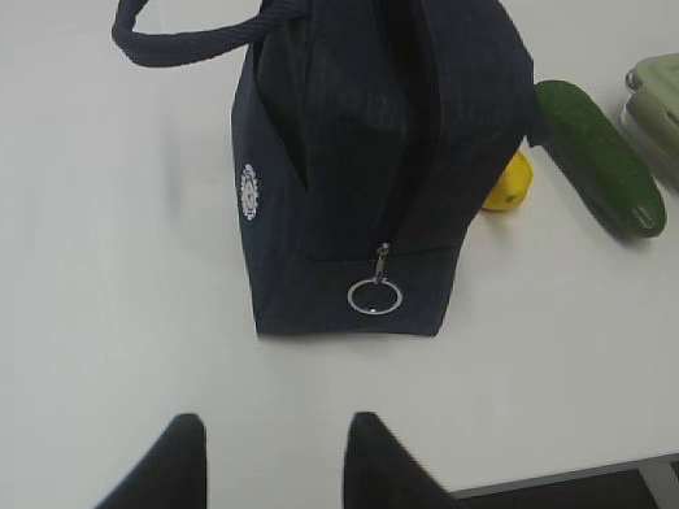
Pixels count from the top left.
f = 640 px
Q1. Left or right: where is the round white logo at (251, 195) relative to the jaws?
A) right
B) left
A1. B)

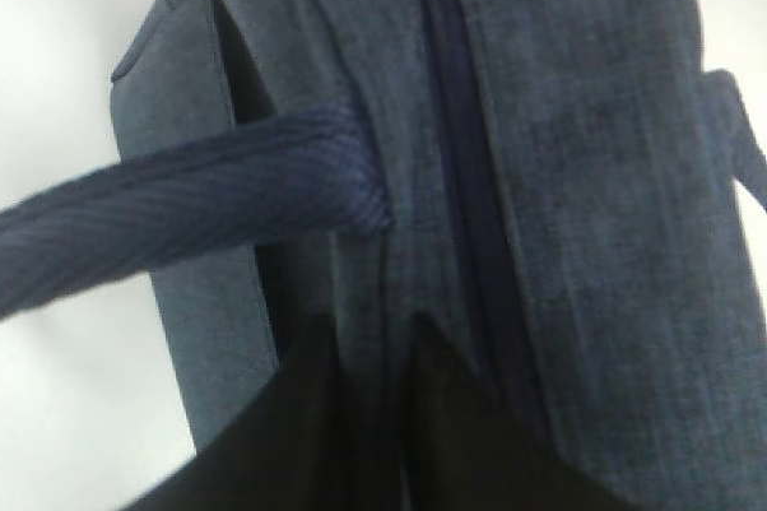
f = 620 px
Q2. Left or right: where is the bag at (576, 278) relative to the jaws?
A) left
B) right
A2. B)

